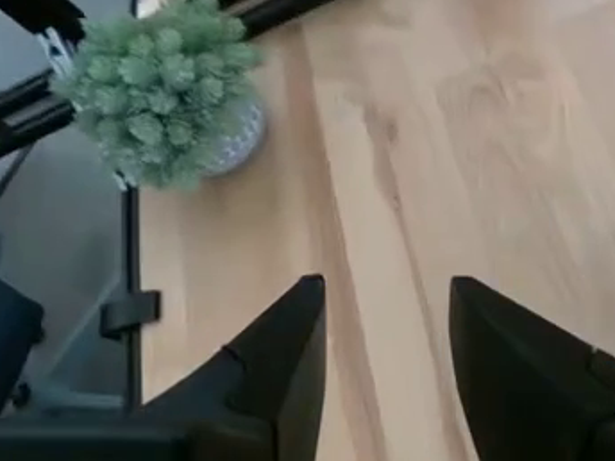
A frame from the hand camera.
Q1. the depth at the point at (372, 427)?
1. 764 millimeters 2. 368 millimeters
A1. 2

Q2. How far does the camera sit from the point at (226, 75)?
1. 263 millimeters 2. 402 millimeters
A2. 2

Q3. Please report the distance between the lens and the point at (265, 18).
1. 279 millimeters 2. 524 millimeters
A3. 2

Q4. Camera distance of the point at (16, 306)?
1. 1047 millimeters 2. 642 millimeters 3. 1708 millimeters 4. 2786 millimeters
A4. 1

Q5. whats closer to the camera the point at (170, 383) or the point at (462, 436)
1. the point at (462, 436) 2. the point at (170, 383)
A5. 1

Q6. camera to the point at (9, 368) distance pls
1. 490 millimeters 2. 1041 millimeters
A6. 2

